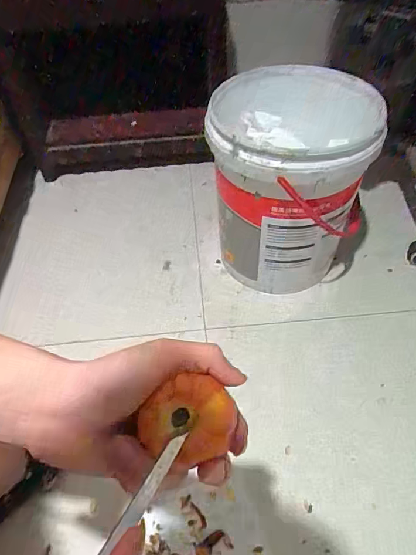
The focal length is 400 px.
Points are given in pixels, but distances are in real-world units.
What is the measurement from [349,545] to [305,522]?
68mm

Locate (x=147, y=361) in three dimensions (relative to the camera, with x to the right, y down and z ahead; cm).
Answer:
(-3.5, 4.9, 23.5)

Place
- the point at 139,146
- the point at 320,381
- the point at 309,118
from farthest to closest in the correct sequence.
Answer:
the point at 139,146
the point at 309,118
the point at 320,381

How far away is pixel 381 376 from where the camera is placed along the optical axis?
75.8cm

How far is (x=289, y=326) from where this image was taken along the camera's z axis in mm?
841

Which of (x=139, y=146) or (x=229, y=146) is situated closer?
(x=229, y=146)

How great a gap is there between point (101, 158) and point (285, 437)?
2.838ft

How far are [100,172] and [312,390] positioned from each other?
813mm

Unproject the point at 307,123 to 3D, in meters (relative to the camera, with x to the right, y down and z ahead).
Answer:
(0.213, -0.330, 0.857)

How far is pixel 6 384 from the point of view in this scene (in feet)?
0.731

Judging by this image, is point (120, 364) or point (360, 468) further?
point (360, 468)

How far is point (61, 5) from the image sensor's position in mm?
804

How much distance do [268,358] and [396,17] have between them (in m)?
0.690

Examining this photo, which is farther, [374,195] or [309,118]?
[374,195]

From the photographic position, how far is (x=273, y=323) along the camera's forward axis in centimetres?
84.9

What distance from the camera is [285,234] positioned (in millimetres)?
745

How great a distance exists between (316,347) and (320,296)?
0.418ft

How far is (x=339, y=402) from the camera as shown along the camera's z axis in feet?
2.403

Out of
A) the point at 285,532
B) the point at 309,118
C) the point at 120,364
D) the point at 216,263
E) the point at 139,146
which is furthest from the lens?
the point at 139,146

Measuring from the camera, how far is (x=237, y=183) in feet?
2.260

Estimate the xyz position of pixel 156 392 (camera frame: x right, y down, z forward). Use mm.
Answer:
(-30, 67, 231)

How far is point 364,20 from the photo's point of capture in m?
0.785

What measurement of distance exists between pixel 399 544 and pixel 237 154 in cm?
64.6
